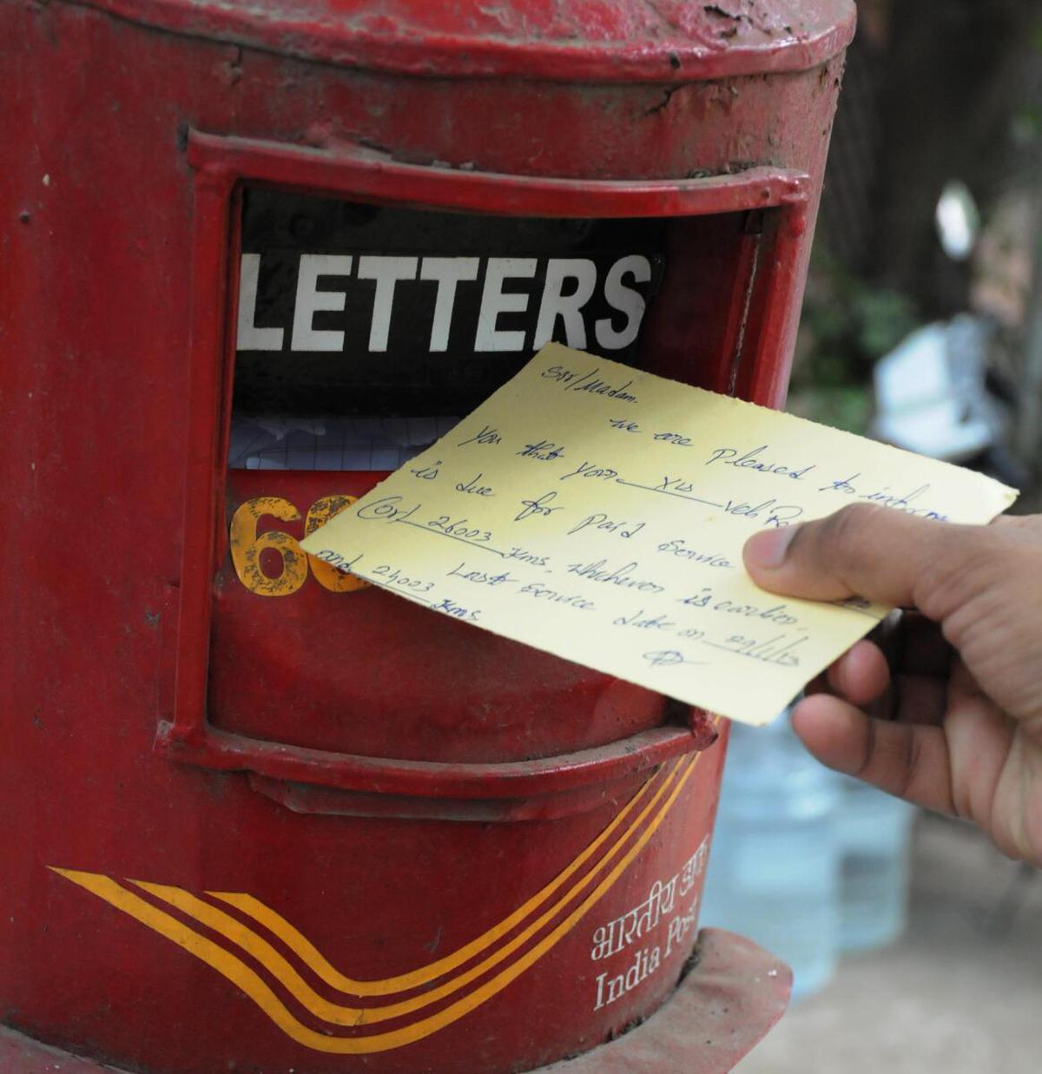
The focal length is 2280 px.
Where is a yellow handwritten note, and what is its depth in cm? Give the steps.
Position in the image: (636, 526)
Opposite edges: (308, 537), (1001, 510)
Size in pixels = sqrt((1001 - 308)^2 + (537 - 510)^2) = 694 px
True size ≈ 16.0 cm
Distance = focal length * true size / size in pixels = 2280 * 16.0 / 694 = 52.6 cm
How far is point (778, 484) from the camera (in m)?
0.534
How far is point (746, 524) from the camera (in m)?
0.525
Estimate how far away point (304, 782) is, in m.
0.541
